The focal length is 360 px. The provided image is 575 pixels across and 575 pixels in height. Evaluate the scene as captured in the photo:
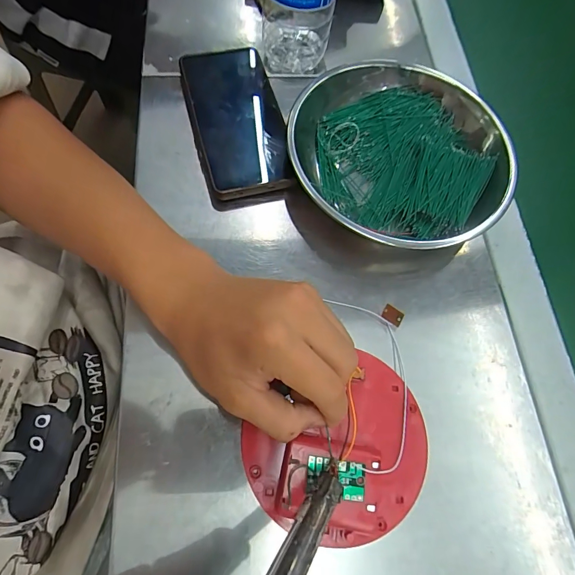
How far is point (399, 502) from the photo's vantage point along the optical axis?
23.5cm

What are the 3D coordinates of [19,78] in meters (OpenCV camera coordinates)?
(-0.193, -0.150, 0.262)

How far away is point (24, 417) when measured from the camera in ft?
0.929

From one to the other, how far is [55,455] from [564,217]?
1239 millimetres

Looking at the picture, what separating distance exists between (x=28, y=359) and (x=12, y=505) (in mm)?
115

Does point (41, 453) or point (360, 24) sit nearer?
point (41, 453)

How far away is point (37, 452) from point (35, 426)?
2.0 cm

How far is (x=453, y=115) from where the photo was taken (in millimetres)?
345

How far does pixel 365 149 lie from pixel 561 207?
973mm

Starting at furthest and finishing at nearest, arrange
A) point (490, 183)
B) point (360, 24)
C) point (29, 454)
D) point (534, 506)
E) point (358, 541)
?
point (360, 24) > point (490, 183) > point (29, 454) > point (534, 506) > point (358, 541)

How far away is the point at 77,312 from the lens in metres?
0.343

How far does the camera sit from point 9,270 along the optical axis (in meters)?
0.281

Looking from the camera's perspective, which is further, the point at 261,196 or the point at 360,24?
the point at 360,24

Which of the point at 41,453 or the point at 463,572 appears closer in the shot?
the point at 463,572

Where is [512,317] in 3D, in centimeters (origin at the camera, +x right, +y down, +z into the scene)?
(18.5, 2.5, 30.0)

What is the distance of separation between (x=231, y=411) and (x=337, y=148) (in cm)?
24.5

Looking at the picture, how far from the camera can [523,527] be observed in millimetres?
241

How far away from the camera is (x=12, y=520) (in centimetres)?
27.4

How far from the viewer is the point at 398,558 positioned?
22.7cm

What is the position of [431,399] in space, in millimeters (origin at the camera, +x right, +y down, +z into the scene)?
(104, 81, 264)

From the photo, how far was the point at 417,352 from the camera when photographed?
0.895 feet

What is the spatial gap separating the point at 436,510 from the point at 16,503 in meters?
0.308

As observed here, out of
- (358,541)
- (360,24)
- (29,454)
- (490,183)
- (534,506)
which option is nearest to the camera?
(358,541)
